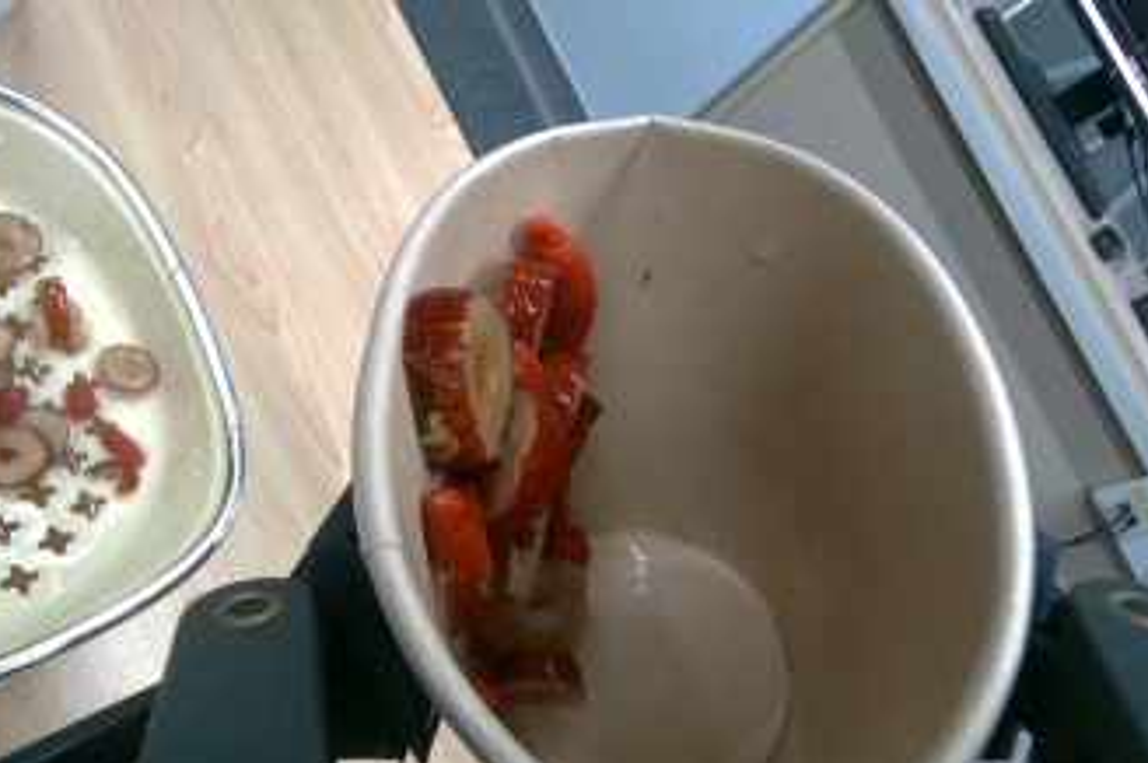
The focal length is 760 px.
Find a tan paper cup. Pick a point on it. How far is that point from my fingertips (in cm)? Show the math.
Where the fingertips would meet: at (642, 464), depth ≈ 11.2 cm
Tan paper cup: at (719, 474), depth ≈ 14.7 cm
Ahead = object depth - fingertip depth = 14.7 - 11.2 = 3.5 cm
Right of the fingertips ≈ 1.7 cm
Down from the fingertips ≈ 0.4 cm
Total distance = sqrt(ahead^2 + right^2 + down^2) = sqrt(3.5^2 + 1.7^2 + 0.4^2) = 3.9 cm
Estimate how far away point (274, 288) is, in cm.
36.8
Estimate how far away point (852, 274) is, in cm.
9.8
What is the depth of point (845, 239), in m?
0.097
